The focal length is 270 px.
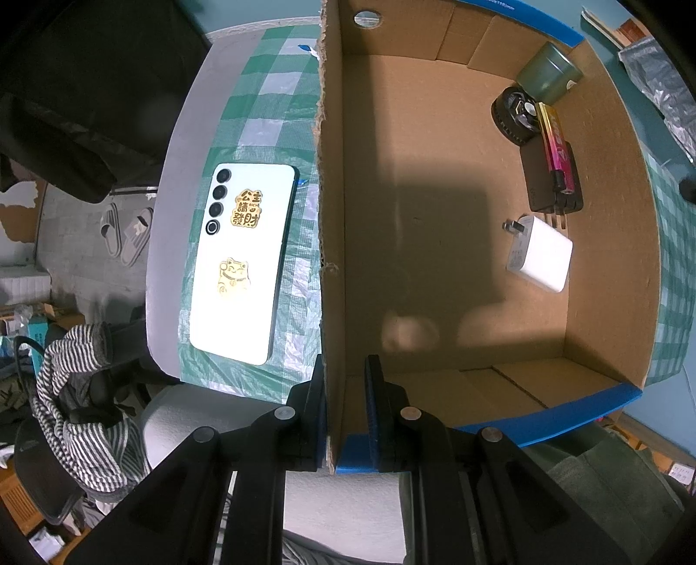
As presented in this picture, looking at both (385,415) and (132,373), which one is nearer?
(385,415)

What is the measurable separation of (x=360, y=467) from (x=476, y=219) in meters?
0.19

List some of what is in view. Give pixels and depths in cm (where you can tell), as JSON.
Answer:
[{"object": "green canister", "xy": [549, 74]}, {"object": "white phone", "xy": [244, 261], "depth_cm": 20.0}, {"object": "black adapter", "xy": [550, 178], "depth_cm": 15.0}, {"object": "cardboard box", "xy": [435, 217], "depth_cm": 19.5}, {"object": "white charger", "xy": [542, 254], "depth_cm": 16.6}]

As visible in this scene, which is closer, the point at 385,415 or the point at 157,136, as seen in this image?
the point at 385,415

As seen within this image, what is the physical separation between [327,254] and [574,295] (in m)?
0.24

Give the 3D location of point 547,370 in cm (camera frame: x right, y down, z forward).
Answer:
(17.3, 6.6, 17.3)

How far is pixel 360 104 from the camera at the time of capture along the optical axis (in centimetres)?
18.8

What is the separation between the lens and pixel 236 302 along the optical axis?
20.3 cm

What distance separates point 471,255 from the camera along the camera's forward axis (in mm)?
196

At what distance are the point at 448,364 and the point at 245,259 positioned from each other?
18.4cm

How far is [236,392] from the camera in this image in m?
0.21

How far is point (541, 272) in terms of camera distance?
169 mm

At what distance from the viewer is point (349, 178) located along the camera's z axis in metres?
0.19

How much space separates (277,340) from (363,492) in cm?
47.0

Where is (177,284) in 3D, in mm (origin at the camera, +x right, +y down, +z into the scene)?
(-151, -8, 207)

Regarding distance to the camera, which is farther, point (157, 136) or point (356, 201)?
point (157, 136)

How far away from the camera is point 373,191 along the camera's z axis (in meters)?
0.19

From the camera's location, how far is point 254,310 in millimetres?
203
